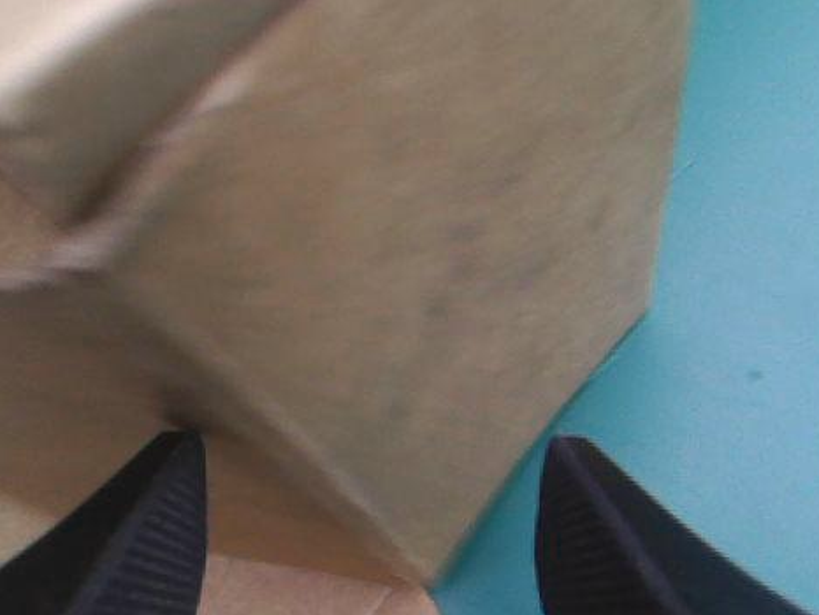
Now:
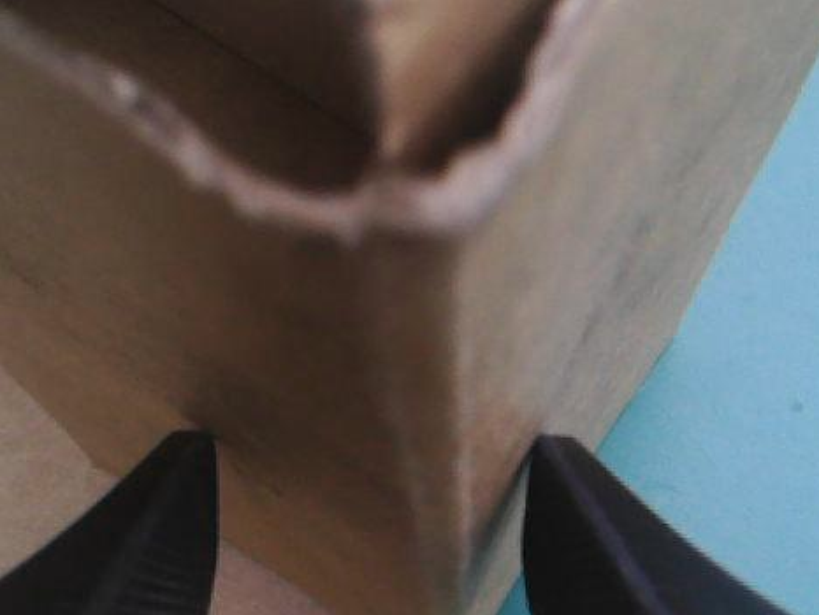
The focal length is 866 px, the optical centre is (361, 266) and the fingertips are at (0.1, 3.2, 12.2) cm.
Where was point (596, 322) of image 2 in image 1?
[449, 302]
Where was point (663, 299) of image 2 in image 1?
[579, 281]
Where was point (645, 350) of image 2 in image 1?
[592, 321]
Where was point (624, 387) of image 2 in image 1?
[571, 351]
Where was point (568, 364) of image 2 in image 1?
[423, 334]
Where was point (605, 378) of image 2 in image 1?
[520, 344]
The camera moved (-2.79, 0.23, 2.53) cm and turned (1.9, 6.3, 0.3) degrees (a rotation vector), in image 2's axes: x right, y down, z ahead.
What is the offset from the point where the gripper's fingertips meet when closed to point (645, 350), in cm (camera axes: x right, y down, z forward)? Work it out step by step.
Same point in image 1: (592, 321)
Lens distortion: small
With the camera's turn undone = (592, 321) rotated by (-1.9, -6.3, -0.3) degrees = (493, 347)
Disparity in x = 493 − 645 = -152 px
Pixels from centre = 493 − 361 = 132 px
Depth = (focal length × move right − pixels from centre × move ahead) / disparity = (866 × (-2.79) − 132 × 2.53) / (-152) = (-2416.14 − 333.96) / (-152) = -2750.1 / (-152) = 18.1 cm
Right of the camera = (x − centre x) × depth / focal length = (645 − 361) × 18.1 / 866 = 5.9 cm
Down from the camera = (y − centre y) × depth / focal length = (350 − 266) × 18.1 / 866 = 1.8 cm
Offset = (right, down, depth) − fingertips = (5.9, 1.8, 18.1) − (0.1, 3.2, 12.2) = (5.8, -1.4, 5.9) cm
Between the fingers? no
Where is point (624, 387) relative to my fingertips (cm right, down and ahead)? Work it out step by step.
Same point in image 1: (571, 351)
Lens distortion: small
With the camera's turn undone = (571, 351) rotated by (-1.9, -6.3, -0.3) degrees = (473, 377)
Disparity in x = 473 − 624 = -151 px
Pixels from centre = 473 − 361 = 112 px
Depth = (focal length × move right − pixels from centre × move ahead) / disparity = (866 × (-2.79) − 112 × 2.53) / (-151) = (-2416.14 − 283.36) / (-151) = -2699.5 / (-151) = 17.9 cm
Right of the camera = (x − centre x) × depth / focal length = (624 − 361) × 17.9 / 866 = 5.4 cm
Down from the camera = (y − centre y) × depth / focal length = (387 − 266) × 17.9 / 866 = 2.5 cm
Offset = (right, down, depth) − fingertips = (5.4, 2.5, 17.9) − (0.1, 3.2, 12.2) = (5.3, -0.7, 5.7) cm
Between the fingers? no
